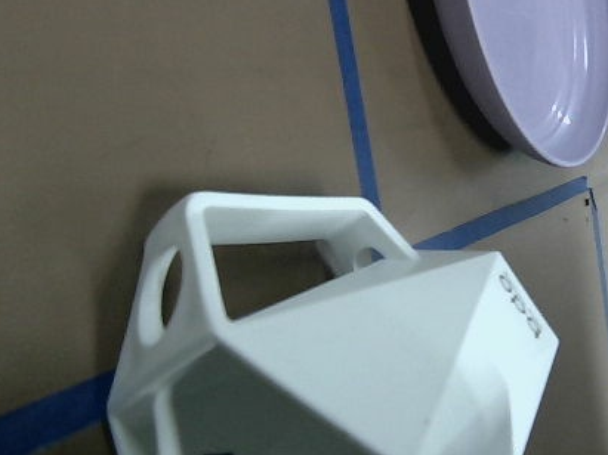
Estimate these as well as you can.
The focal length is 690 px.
| depth at the spot at (491, 120) | 292 mm |
| closer: the spot at (543, 124) or the spot at (404, 235) | the spot at (404, 235) |
| the spot at (129, 279) depth from viewpoint | 167 mm |
| the spot at (151, 6) z distance from camera | 178 mm |
| the spot at (8, 427) distance to camera | 143 mm |
